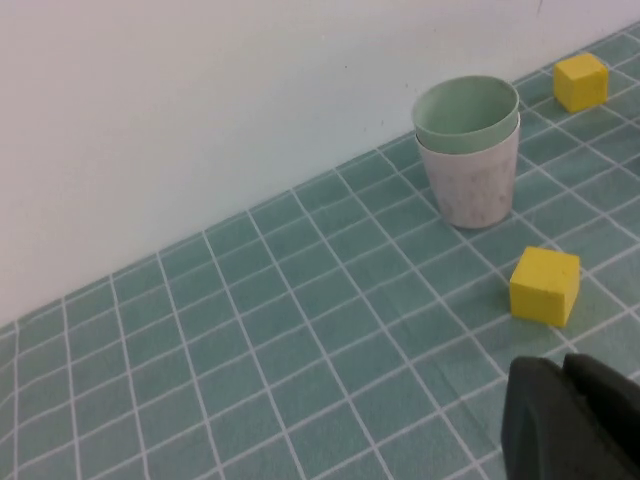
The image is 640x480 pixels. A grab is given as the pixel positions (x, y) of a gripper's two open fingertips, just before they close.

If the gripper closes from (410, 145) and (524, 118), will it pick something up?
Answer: Yes

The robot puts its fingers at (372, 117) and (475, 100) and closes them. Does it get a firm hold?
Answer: No

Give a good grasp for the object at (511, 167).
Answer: [[410, 143], [526, 123]]

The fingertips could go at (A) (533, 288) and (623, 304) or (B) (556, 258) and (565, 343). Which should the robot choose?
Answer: B

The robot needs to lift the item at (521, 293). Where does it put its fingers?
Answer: [[505, 288], [590, 306]]

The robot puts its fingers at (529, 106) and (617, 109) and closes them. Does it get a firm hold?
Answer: No

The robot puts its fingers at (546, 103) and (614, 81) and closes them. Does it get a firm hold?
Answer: Yes

